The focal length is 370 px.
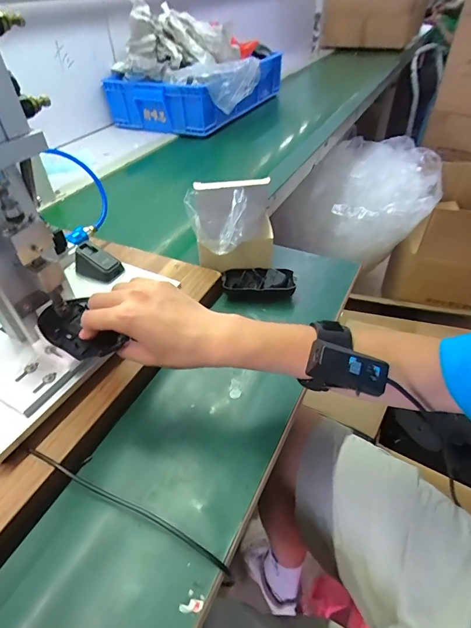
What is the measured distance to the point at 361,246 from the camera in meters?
1.409

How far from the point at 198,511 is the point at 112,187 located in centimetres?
119.0

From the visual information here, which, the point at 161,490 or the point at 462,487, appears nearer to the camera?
the point at 161,490

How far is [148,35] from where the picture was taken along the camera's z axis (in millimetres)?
1070

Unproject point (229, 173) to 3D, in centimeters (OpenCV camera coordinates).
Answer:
(-2.1, -54.0, 140.8)

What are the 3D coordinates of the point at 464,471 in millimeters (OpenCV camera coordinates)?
(498, 341, 794)

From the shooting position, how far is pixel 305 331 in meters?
0.366

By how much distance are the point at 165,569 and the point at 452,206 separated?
1.682 metres

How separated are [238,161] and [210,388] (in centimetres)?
115.2

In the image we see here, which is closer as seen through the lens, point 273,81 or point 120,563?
point 120,563

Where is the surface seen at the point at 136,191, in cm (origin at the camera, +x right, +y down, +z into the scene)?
(-35.7, -44.3, 132.1)

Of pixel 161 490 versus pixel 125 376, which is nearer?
pixel 161 490

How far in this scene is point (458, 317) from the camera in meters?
1.178

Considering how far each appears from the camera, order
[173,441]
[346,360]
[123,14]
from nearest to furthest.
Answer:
[346,360] < [173,441] < [123,14]

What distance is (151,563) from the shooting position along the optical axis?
1.052ft

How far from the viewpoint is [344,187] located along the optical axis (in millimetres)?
1392

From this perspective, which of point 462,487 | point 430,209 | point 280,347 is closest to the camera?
point 280,347

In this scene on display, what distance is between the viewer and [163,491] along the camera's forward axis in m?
0.365

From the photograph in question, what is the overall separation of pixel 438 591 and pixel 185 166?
51.01 inches

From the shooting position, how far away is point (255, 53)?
1.428 meters

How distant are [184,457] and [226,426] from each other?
0.059 metres

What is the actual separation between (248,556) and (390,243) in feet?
3.744

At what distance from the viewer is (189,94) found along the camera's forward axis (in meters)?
1.069
